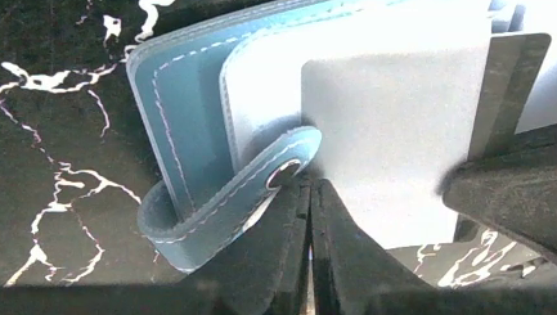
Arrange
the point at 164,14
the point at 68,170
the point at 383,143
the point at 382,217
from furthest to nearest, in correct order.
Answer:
the point at 382,217 > the point at 383,143 > the point at 68,170 > the point at 164,14

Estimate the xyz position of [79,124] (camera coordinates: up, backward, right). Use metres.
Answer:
(0.007, -0.110, -0.038)

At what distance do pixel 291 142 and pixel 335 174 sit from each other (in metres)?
0.025

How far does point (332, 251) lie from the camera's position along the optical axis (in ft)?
0.302

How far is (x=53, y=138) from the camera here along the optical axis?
111 mm

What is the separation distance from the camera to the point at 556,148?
0.134 meters

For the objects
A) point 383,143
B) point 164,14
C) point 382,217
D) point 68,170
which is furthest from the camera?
point 382,217

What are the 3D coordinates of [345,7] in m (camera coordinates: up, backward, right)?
(0.029, -0.105, 0.013)

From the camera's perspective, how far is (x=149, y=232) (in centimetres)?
12.7

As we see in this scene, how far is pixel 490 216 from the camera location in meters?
0.153

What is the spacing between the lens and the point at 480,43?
120 mm

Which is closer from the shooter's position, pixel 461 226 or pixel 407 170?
pixel 407 170

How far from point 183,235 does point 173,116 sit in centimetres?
2.9

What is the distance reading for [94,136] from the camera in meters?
0.114

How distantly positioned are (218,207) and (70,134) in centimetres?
3.5

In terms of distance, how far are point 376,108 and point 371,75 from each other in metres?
0.012

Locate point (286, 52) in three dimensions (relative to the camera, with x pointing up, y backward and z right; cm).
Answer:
(2.1, -11.1, 0.2)

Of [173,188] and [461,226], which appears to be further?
[461,226]

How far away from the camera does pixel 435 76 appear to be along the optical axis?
0.411 feet

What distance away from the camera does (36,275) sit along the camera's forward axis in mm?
147

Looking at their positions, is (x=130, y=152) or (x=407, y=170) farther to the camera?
(x=407, y=170)

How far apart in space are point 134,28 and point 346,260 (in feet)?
0.173
